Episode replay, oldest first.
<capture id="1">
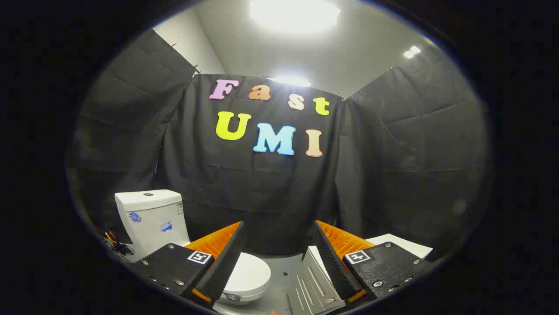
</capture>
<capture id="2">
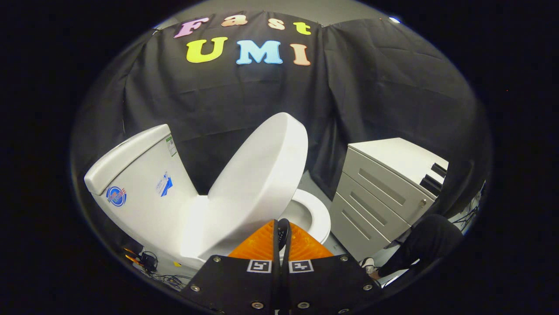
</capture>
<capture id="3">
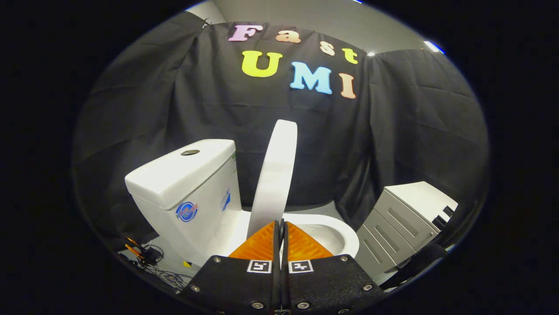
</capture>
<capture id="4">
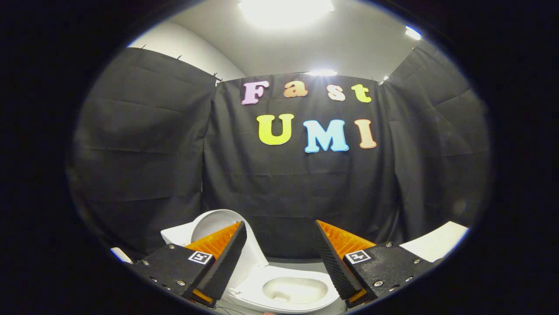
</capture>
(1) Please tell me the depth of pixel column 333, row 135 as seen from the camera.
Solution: roughly 1.10 metres
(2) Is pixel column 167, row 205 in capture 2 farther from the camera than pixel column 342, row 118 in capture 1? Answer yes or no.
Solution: no
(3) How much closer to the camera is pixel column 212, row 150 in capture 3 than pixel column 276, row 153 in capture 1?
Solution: 0.90 metres
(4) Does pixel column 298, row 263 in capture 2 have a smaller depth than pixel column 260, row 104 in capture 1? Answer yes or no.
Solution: yes
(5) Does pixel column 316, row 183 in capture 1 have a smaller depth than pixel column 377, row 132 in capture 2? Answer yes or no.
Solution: no
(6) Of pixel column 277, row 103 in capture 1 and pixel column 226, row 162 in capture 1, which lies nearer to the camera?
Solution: pixel column 226, row 162 in capture 1
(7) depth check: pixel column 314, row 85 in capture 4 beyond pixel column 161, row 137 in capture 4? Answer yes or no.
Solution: yes
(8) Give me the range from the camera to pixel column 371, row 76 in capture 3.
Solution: roughly 0.98 metres
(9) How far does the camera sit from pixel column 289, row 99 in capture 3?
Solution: roughly 0.96 metres
